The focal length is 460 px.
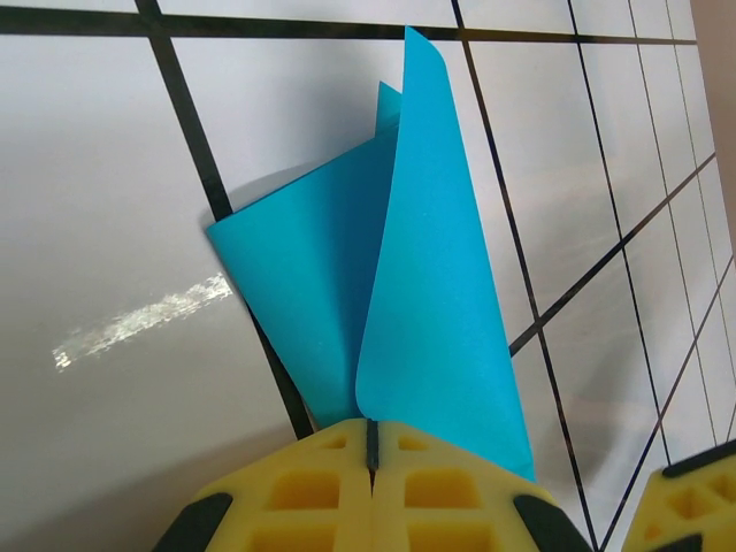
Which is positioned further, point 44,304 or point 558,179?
point 558,179

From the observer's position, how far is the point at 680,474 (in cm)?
13.6

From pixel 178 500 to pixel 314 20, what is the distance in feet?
0.332

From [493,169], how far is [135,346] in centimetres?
12.0

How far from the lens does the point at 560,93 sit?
0.627 feet

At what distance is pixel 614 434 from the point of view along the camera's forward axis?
0.655 ft

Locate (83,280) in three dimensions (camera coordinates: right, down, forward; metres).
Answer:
(-0.042, 0.000, 0.068)

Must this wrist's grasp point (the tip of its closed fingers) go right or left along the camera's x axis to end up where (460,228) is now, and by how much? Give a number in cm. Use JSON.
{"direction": "right", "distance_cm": 1.9}

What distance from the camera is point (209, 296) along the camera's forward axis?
0.264ft

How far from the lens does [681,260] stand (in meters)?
0.301

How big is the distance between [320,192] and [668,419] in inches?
10.22

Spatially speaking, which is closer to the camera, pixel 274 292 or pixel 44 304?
pixel 44 304

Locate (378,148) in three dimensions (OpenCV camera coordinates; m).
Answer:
(0.003, -0.030, 0.106)

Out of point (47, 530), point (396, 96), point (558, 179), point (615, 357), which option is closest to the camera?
point (47, 530)

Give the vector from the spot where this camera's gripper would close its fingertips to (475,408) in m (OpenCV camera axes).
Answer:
(0.024, -0.004, 0.010)

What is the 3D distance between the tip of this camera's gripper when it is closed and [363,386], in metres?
0.012

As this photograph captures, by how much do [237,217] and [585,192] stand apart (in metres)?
0.170

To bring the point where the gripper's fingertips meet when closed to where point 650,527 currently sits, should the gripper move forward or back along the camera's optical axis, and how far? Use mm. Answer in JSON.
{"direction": "forward", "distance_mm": 30}

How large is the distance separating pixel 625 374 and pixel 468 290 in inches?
6.18

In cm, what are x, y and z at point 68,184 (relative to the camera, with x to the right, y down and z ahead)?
(-4.4, -1.4, 6.7)

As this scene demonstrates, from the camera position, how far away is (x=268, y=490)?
0.067 meters

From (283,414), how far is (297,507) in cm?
2.0

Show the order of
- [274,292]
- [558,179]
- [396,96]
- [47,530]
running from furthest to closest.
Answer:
[558,179]
[396,96]
[274,292]
[47,530]

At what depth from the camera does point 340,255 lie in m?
0.095

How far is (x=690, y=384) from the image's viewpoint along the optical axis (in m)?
0.292

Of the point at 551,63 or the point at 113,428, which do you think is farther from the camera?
the point at 551,63

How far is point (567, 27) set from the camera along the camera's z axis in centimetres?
20.2
